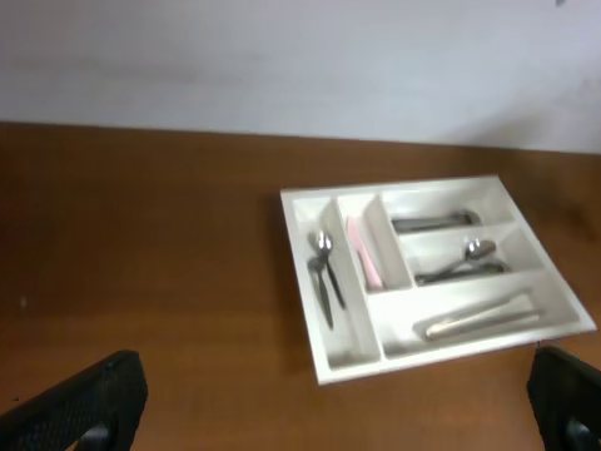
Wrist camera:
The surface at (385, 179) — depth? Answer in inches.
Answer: 32.0 inches.
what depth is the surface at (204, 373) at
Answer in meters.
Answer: 0.557 meters, roughly.
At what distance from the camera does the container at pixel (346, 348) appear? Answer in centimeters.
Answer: Around 58.6 centimeters.
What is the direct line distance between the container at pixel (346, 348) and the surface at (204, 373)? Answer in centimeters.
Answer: Best guess: 19.7 centimeters.
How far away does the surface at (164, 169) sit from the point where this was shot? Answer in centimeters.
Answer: 79.0 centimeters.
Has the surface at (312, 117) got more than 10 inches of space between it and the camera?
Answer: yep
